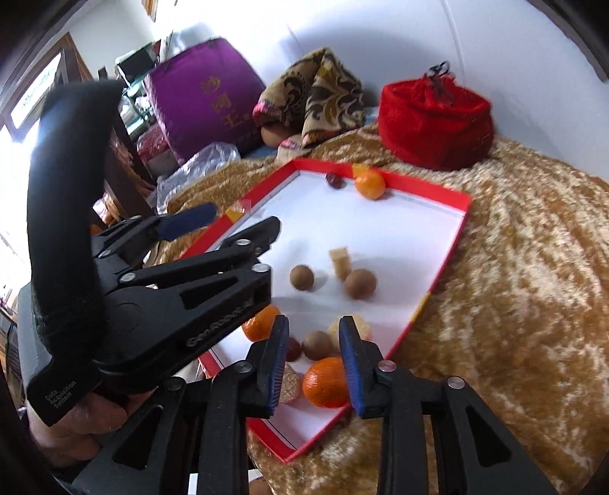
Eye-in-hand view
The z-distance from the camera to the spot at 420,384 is 6.4 cm.
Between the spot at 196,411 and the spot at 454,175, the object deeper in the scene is the spot at 454,175.
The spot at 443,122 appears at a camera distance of 19.9 cm.
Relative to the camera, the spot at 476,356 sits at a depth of 12.6 cm.
